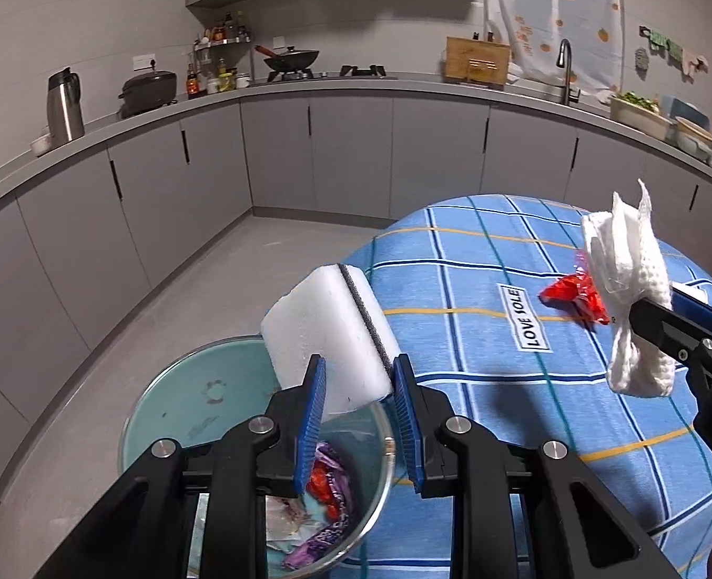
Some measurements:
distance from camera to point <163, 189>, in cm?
113.2 cm.
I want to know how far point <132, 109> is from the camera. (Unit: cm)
110.8 cm.
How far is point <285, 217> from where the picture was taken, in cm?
183.5 cm.
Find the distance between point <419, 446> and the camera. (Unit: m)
0.076 m.
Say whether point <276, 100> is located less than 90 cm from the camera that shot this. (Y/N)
N.
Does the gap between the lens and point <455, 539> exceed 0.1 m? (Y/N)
N.
